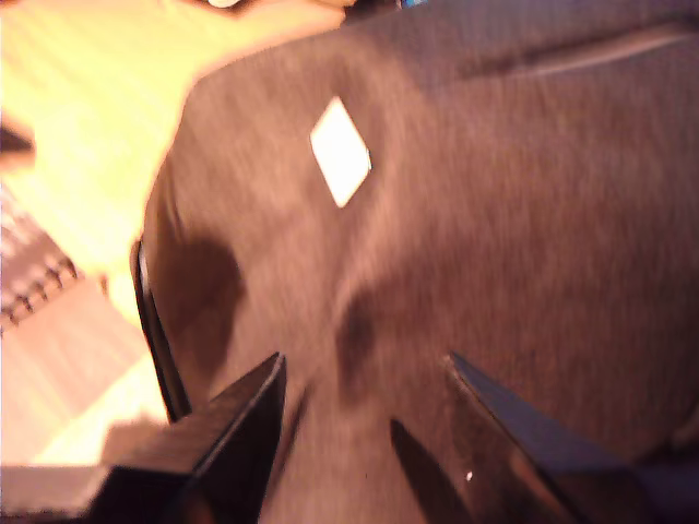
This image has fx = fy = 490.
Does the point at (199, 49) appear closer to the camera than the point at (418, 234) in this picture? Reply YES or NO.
NO
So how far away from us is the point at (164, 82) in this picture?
547 mm
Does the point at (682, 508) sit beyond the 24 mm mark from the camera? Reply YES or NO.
YES
